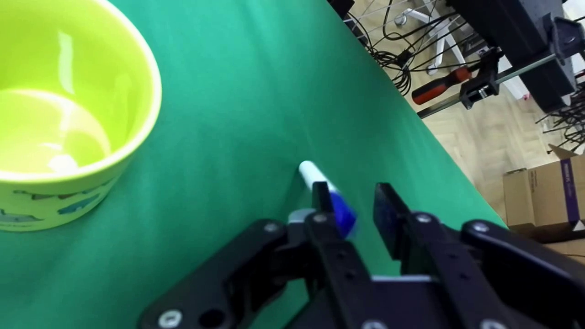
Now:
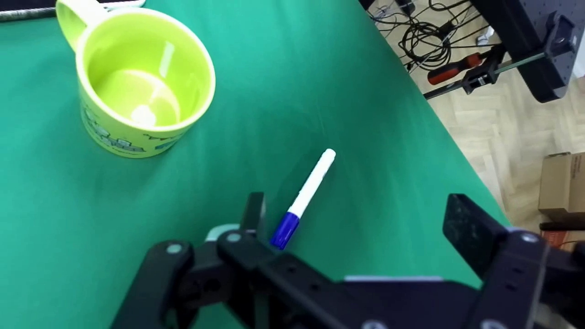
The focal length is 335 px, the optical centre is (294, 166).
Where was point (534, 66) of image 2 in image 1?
[540, 72]
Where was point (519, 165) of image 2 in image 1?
[483, 184]
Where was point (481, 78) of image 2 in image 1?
[481, 90]
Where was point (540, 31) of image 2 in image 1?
[542, 32]
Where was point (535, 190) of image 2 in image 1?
[502, 208]
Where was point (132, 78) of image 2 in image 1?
[26, 102]
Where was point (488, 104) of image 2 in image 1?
[446, 128]
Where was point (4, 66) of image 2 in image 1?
out of view
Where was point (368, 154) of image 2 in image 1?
[372, 188]
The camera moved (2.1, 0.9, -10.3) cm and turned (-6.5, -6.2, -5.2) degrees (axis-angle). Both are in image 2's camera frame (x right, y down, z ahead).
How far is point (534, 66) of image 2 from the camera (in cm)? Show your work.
In image 1: (540, 72)
Lens distortion: small
Corrected for the turn = (540, 72) rotated by (6.5, 6.2, 5.2) degrees = (623, 46)
Parallax in x = 623 - 534 = 89 px
Pixels from centre = 623 - 294 = 329 px
Depth = (focal length * move right - pixels from centre * move ahead) / parallax = (335 * 2.1 - 329 * (-10.3)) / 89 = (703.5 - (-3388.7)) / 89 = 4092.2 / 89 = 46.0 cm
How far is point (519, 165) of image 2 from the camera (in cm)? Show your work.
In image 1: (483, 184)
Lens distortion: small
Corrected for the turn = (483, 184) rotated by (6.5, 6.2, 5.2) degrees = (533, 166)
Parallax in x = 533 - 519 = 14 px
Pixels from centre = 533 - 294 = 239 px
Depth = (focal length * move right - pixels from centre * move ahead) / parallax = (335 * 2.1 - 239 * (-10.3)) / 14 = (703.5 - (-2461.7)) / 14 = 3165.2 / 14 = 226.1 cm
